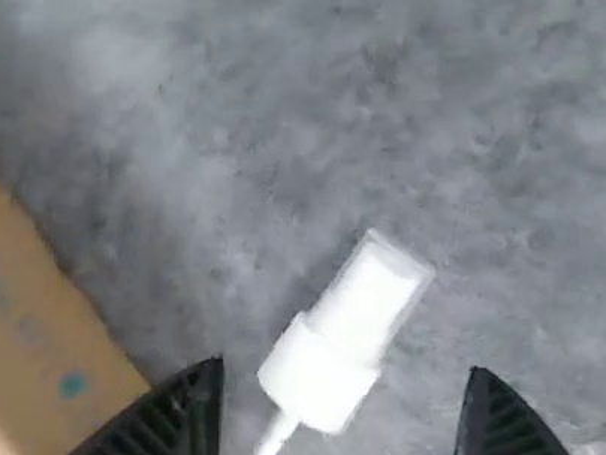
The estimated distance from the surface at column 451, row 80 to the surface at column 545, row 262 is 4.6cm.
The estimated distance from the surface at column 461, row 189 to the surface at column 219, row 259 is 5.9cm.
The estimated distance from the surface at column 516, row 282 to the surface at column 301, row 344 is 5.2cm.
Relative to the camera, the surface at column 461, row 189 sits at a depth of 15.3cm.
The camera's distance to the surface at column 545, row 262 comes out to 15.3cm.
